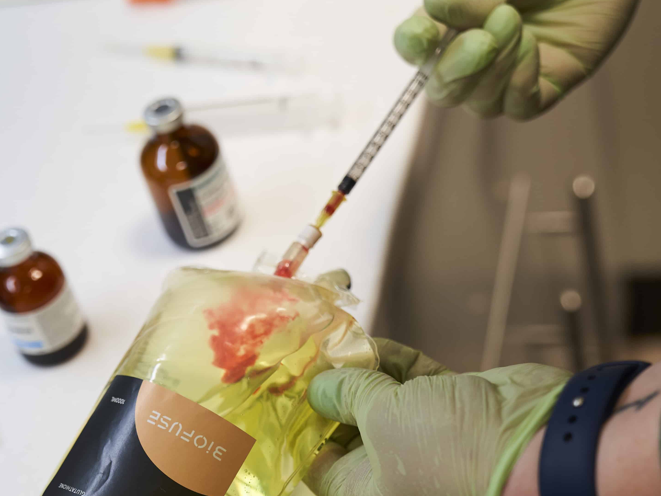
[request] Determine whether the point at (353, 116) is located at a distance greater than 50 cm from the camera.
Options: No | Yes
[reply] Yes
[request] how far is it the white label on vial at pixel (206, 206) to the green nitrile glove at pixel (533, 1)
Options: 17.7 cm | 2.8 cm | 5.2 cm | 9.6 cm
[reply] 17.7 cm
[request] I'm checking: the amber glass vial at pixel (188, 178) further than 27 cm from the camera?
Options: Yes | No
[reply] Yes
